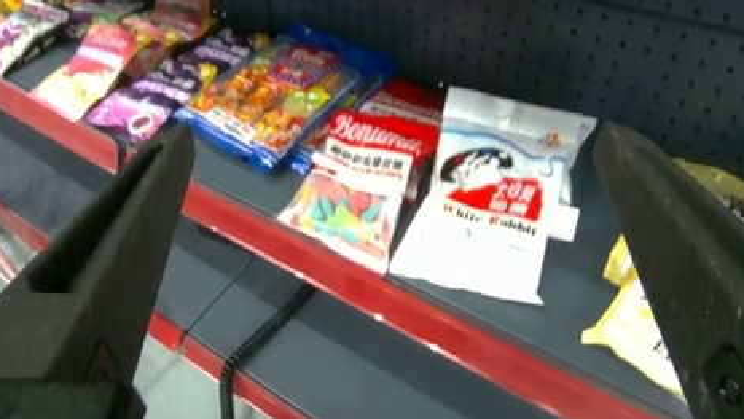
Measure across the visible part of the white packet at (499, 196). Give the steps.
Actual size ≈ 13.7 cm
Edge pixels: (433, 180), (575, 216)
Apparent size = √((575 - 433)² + (216 - 180)²) = 146 px
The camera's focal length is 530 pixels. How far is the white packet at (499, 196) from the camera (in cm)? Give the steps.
Distance = focal length · actual size / apparent size = 530 · 13.7 / 146 = 49.7 cm
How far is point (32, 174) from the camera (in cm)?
114.9
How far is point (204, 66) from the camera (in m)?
0.720
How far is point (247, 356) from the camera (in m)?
0.860
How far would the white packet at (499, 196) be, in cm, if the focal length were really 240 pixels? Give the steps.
Distance = focal length · actual size / apparent size = 240 · 13.7 / 146 = 22.5 cm
